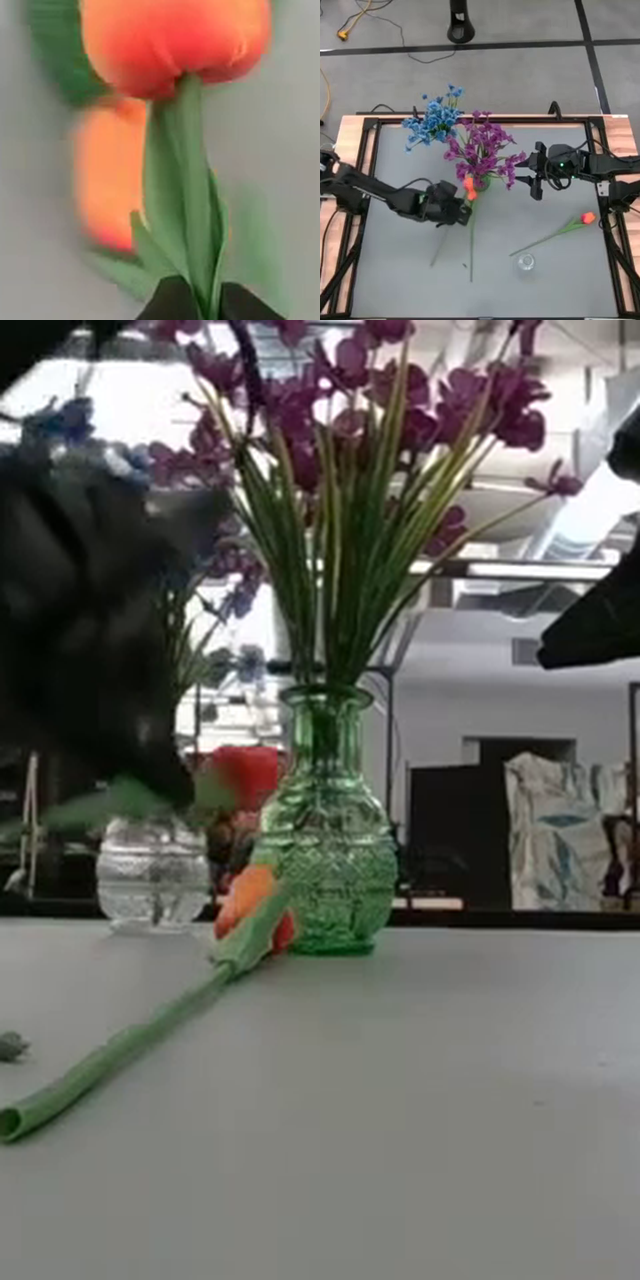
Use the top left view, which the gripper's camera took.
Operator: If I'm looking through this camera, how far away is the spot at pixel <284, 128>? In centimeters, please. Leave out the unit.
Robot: 22.0
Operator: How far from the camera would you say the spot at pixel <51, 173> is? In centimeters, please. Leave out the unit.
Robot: 18.5
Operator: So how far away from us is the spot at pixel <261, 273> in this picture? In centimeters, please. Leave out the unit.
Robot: 19.0
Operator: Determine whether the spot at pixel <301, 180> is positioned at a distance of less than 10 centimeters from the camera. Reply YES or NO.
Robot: NO.
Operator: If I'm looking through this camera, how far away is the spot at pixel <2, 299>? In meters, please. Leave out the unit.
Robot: 0.163
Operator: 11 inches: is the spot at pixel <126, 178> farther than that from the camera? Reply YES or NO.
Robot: NO.
